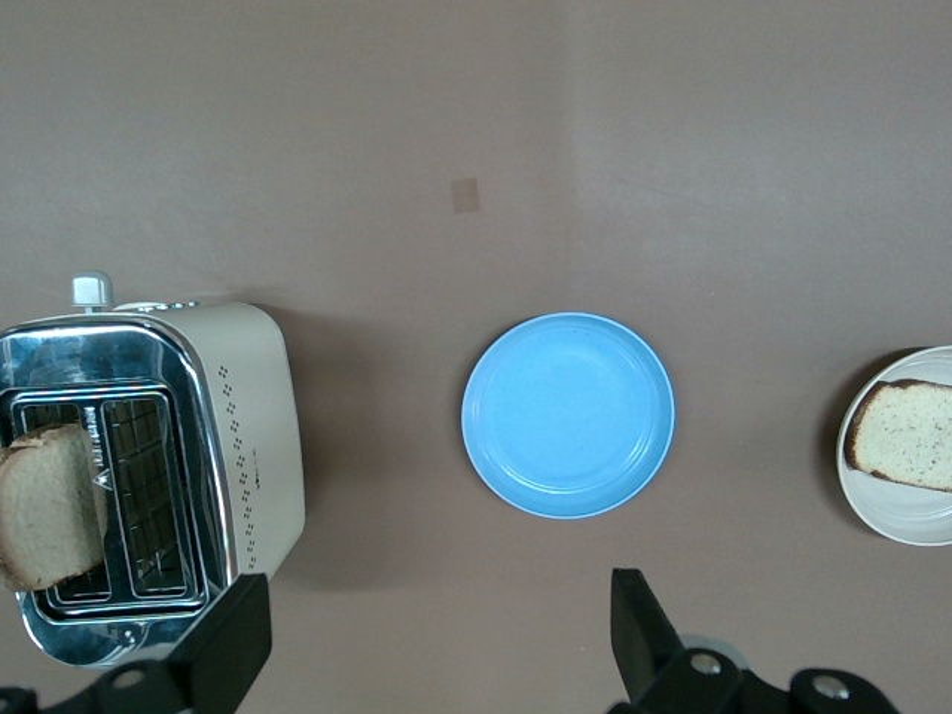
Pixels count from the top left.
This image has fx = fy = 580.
Q: To line the hand up with the toaster, how far left or right, and how far up or down? Roughly is fine. Answer in a sentence.
A: Before approaching the toaster, the arm must first move 185 mm to the left and 24 mm up.
Q: Is the gripper's aim off the blue plate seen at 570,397 by no more than 50 mm? Yes or no?
A: no
Q: Horizontal alignment with the slice seen at 51,542 requires moving which way, left or right? Answer in a sentence.
A: The slice seen at 51,542 is positioned to the gripper's left.
Q: The slice seen at 51,542 — how far ahead of the fingertips along the approach axis? Roughly is fine. Answer in a sentence.
A: Looking down the gripper's axis, the fingertips are behind the slice seen at 51,542 by 200 mm.
Q: In the direction the fingers point, how far is the blue plate ahead of the jaws? Roughly is fine. Answer in a sentence.
A: Along where the gripper points, the separation between its tips and the blue plate is 390 mm.
Q: Compute the distance along the gripper's forward axis from the finger tips to the toaster. Roughly is fine. Answer in a sentence.
A: The axial distance from the jaws to the toaster is 211 mm.
